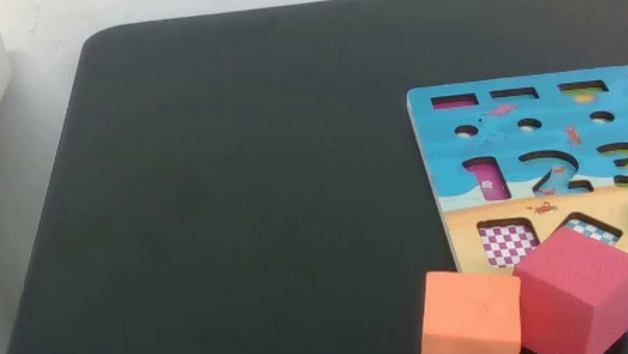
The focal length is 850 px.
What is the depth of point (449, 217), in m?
0.431
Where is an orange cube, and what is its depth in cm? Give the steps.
Pixel: (471, 336)
Endpoints: (423, 335), (520, 340)
Size in pixels = √((520 − 423)² + (340 − 335)²) = 97 px
Physical size ≈ 3.5 cm
Distance = focal length × physical size ÷ size in pixels = 850 × 3.5 ÷ 97 = 30.7 cm
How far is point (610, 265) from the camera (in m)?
0.342
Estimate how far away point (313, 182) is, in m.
0.482
